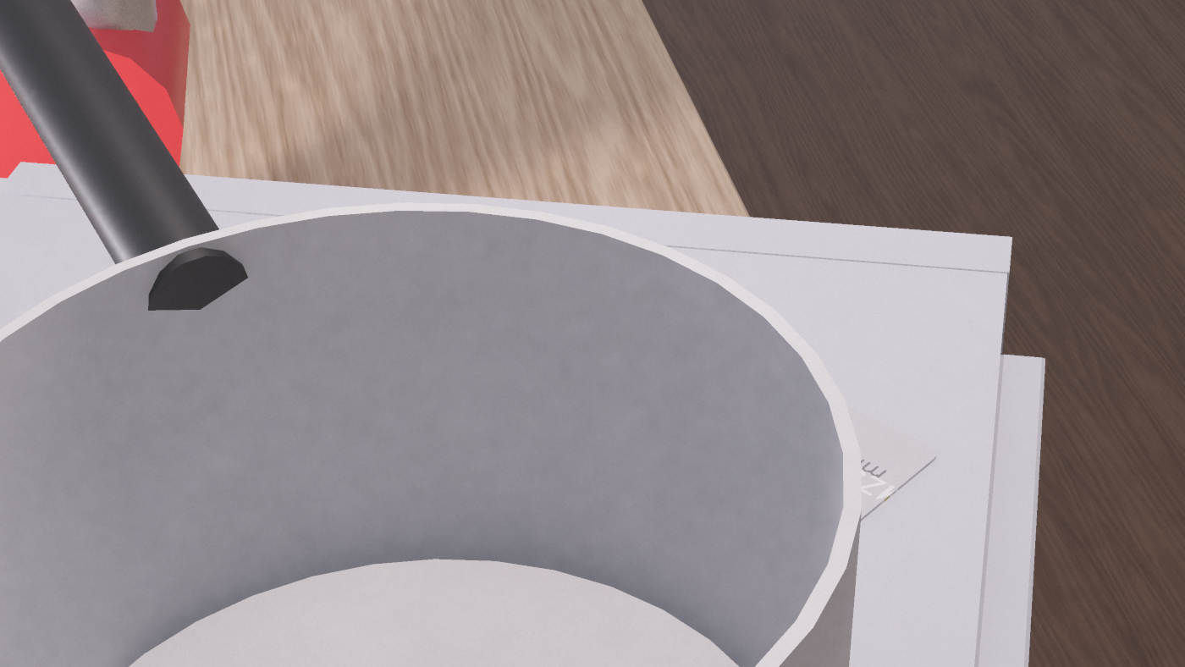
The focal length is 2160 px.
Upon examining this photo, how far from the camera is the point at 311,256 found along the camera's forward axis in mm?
439

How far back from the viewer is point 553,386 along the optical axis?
45.3 centimetres

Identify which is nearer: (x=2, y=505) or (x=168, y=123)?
(x=2, y=505)

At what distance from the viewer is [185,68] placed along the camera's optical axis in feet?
3.613

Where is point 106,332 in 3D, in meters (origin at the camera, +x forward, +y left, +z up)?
(0.424, 0.096, 0.000)

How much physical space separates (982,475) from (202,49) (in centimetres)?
101.3

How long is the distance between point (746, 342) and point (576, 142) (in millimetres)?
916

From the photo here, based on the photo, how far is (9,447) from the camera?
1.352 feet

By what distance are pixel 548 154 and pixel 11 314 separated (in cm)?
74.4

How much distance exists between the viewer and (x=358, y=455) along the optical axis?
46.9 centimetres

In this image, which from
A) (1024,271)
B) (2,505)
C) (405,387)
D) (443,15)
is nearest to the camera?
(2,505)

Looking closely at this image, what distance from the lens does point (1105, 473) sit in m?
2.043

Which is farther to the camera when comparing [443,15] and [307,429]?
[443,15]

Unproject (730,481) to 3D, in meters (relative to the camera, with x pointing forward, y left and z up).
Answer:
(0.431, -0.028, -0.030)

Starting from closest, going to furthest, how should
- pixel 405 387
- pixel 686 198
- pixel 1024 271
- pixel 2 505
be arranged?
1. pixel 2 505
2. pixel 405 387
3. pixel 686 198
4. pixel 1024 271

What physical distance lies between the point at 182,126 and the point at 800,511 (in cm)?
70.4

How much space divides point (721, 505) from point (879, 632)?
5.5cm

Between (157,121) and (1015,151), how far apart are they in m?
1.644

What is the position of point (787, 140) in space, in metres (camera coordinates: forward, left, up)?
(2.569, -0.232, 0.229)

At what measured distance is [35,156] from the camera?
1.053 metres

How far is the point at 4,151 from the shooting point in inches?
41.32

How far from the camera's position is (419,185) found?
4.203 ft

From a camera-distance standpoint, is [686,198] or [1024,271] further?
[1024,271]
